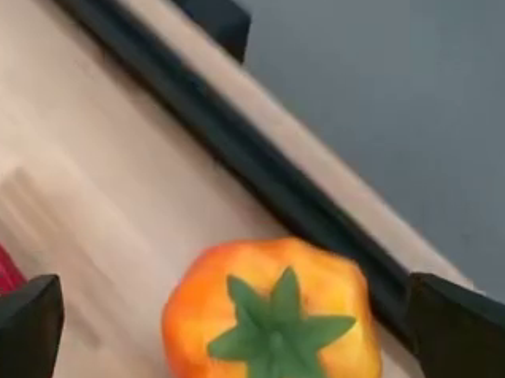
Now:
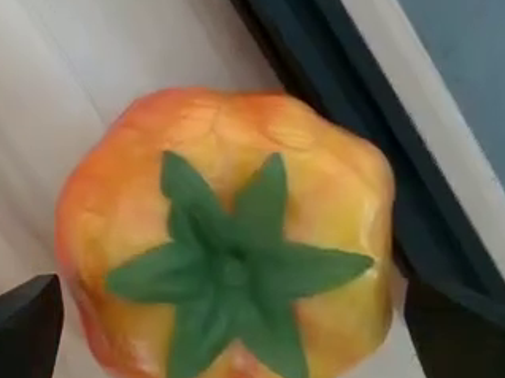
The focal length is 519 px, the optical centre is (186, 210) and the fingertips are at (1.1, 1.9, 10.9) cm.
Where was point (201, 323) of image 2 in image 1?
[263, 372]
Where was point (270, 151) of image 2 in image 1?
[286, 267]
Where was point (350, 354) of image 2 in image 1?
out of view
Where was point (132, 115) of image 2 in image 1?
[204, 258]
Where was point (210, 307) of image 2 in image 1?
[267, 362]
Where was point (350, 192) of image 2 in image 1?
[336, 284]
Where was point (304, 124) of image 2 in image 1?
[303, 252]
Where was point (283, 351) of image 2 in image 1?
out of view
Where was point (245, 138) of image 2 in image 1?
[271, 263]
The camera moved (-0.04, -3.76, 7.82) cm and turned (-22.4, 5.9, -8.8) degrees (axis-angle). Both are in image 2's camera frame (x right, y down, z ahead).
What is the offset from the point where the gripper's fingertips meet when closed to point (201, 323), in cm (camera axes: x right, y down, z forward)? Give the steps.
In image 1: (263, 372)
Lens distortion: small
With the camera's turn undone = (263, 372) rotated by (22.4, -5.9, 8.8) degrees = (197, 169)
Disparity in y = 169 − 323 = -154 px
Pixels from centre = 169 − 210 = -41 px
Depth = (focal length × move down − pixels from centre × move ahead) / disparity = (519 × (-3.76) − (-41) × 7.82) / (-154) = (-1951.44 − (-320.62)) / (-154) = -1630.82 / (-154) = 10.6 cm
Right of the camera = (x − centre x) × depth / focal length = (201 − 186) × 10.6 / 519 = 0.3 cm
Down from the camera = (y − centre y) × depth / focal length = (323 − 210) × 10.6 / 519 = 2.3 cm
Offset = (right, down, depth) − fingertips = (0.3, 2.3, 10.6) − (1.1, 1.9, 10.9) = (-0.8, 0.4, -0.3) cm
If I closed now, would that point be between the fingertips? yes
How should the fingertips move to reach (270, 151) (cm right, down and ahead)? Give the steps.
In image 1: (286, 267)
Lens distortion: small
With the camera's turn undone = (286, 267) rotated by (22.4, -5.9, 8.8) degrees = (239, 72)
Disparity in y = 72 − 151 = -79 px
Pixels from centre = 72 − 210 = -138 px
Depth = (focal length × move down − pixels from centre × move ahead) / disparity = (519 × (-3.76) − (-138) × 7.82) / (-79) = (-1951.44 − (-1079.16)) / (-79) = -872.28 / (-79) = 11.0 cm
Right of the camera = (x − centre x) × depth / focal length = (270 − 186) × 11.0 / 519 = 1.8 cm
Down from the camera = (y − centre y) × depth / focal length = (151 − 210) × 11.0 / 519 = -1.3 cm
Offset = (right, down, depth) − fingertips = (1.8, -1.3, 11.0) − (1.1, 1.9, 10.9) = (0.7, -3.2, 0.1) cm
If I closed now, would that point be between the fingertips? no
